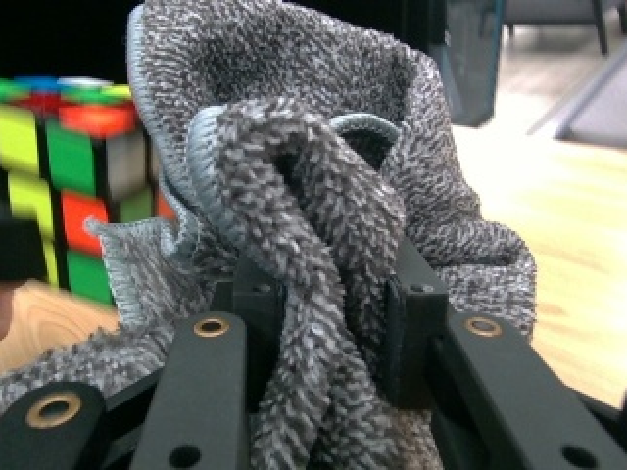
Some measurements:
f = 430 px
What's the as-the-crow-flies distance from the cube at (49, 147) to the cloth at (304, 226)?
Answer:
about 7.5 cm
Guess how far the cloth at (304, 226) is from the lens.
Answer:
about 7.7 cm
Tell me the distance between the surface at (206, 284) and the surface at (191, 282).
Answer:
about 0.5 cm
